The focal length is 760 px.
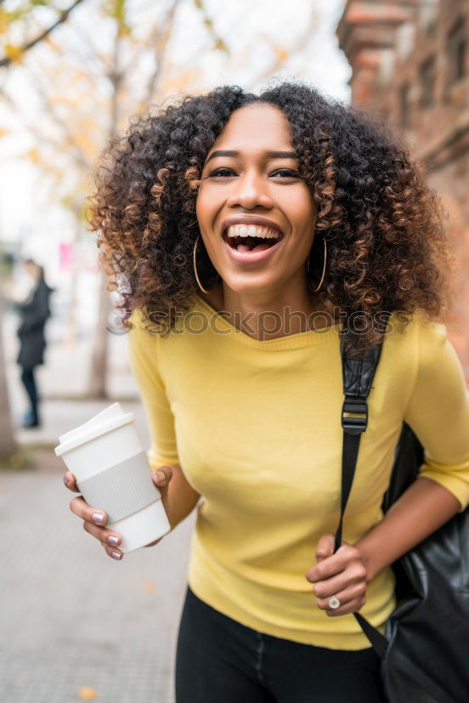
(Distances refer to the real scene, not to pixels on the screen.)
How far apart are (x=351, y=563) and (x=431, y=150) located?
3.70 meters

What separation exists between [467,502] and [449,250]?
0.61 metres

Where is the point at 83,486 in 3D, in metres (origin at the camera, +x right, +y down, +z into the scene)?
(-0.31, 0.28, 1.57)

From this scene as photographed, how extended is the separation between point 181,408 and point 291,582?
0.47 meters

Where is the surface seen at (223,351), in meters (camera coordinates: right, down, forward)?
(-0.02, 0.00, 1.74)

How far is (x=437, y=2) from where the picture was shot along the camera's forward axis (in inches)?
184

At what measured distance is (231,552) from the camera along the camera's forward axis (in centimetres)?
183

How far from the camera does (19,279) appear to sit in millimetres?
32158

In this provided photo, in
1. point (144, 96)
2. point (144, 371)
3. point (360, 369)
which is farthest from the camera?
point (144, 96)

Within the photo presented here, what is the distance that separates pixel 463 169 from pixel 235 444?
2975 millimetres

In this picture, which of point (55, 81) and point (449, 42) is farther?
point (55, 81)

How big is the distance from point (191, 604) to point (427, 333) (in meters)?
0.90

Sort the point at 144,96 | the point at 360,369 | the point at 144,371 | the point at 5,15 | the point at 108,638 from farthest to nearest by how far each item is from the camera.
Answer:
1. the point at 144,96
2. the point at 5,15
3. the point at 108,638
4. the point at 144,371
5. the point at 360,369

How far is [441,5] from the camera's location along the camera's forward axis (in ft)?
14.8

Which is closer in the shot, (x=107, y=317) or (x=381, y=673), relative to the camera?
(x=381, y=673)

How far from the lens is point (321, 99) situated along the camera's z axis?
1.70 meters

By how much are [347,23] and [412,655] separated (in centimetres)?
554

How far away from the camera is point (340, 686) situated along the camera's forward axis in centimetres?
170

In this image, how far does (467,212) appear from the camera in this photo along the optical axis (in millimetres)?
4003

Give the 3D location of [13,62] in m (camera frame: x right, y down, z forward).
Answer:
(-1.83, -2.39, 6.25)

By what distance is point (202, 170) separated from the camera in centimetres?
170

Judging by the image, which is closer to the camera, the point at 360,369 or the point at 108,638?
the point at 360,369

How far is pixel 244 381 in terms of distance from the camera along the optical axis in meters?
1.70
